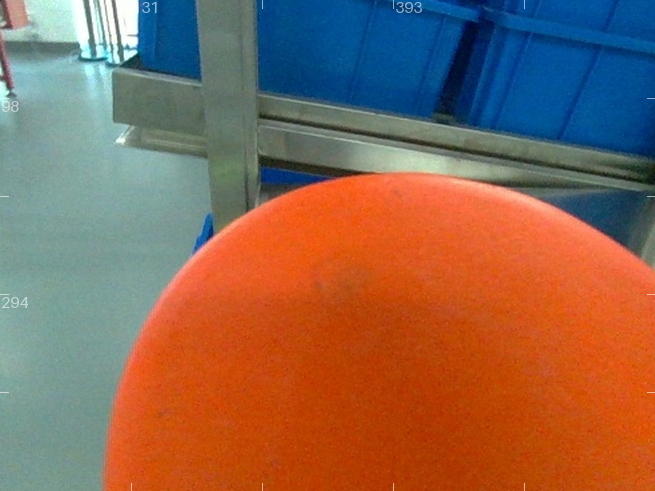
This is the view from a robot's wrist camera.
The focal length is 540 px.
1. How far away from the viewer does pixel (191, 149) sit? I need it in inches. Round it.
29 in
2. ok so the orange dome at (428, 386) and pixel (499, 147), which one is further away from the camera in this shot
pixel (499, 147)
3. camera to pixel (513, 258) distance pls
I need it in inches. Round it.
3 in
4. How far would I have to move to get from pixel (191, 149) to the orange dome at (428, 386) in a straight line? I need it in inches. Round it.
28 in
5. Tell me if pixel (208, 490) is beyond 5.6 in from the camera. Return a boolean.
false
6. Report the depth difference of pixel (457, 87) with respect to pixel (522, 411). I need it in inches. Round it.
32 in
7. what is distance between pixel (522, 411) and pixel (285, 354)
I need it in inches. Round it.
1 in
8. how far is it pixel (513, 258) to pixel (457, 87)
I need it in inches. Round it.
34 in
